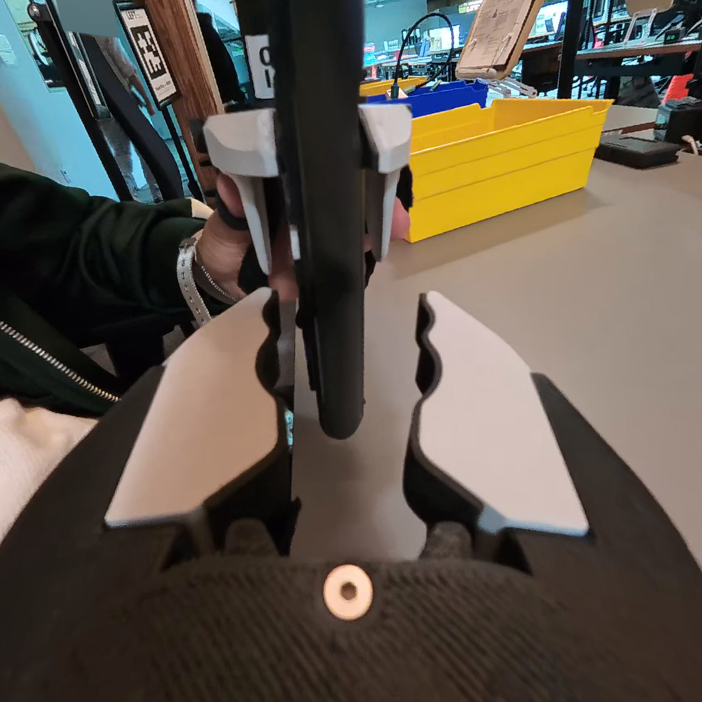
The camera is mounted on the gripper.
What's the camera's distance to the spot at [529, 173]? (in inches) Leave out the unit. -> 18.2
In terms of distance from the camera, does the spot at [82, 94] exceed the spot at [244, 485]? Write 1 for yes and 0 for no. -> 1
Is the camera closer to the spot at [550, 320] than to the spot at [36, 42]? Write 1 for yes and 0 for no. -> 1
Camera distance of the spot at [598, 2]? (in inches) Leave out the unit. -> 118.1
Distance of the spot at [82, 94] relative to the spot at [244, 485]? (in inches) Leave out the unit. -> 33.7
Please tell me the depth of the spot at [118, 261] as seen from the camera. (in inches) Leave out the unit. -> 12.7
Work out how far the spot at [529, 173] is from the spot at [36, 42]. (in inches) Leave out the unit. -> 200.6
